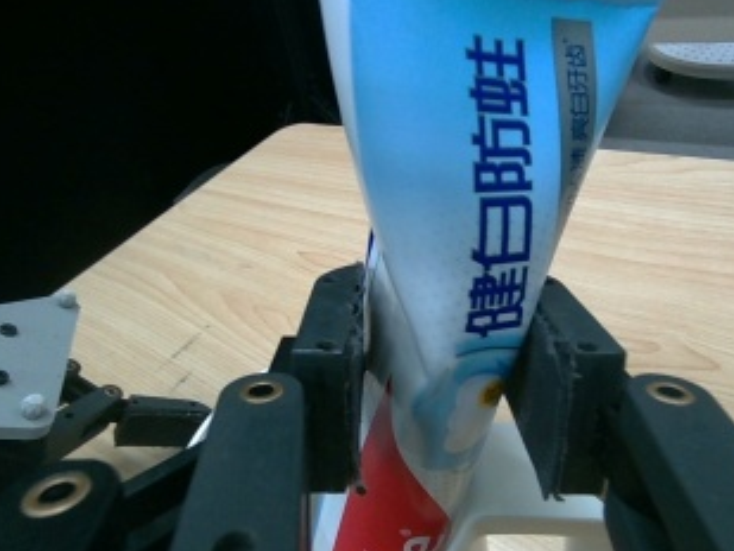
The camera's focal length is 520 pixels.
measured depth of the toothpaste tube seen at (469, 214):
72mm.
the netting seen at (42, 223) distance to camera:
Not found.
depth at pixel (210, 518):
50mm.
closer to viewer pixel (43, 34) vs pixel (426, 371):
Pixel (426, 371).
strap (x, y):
Not in frame.
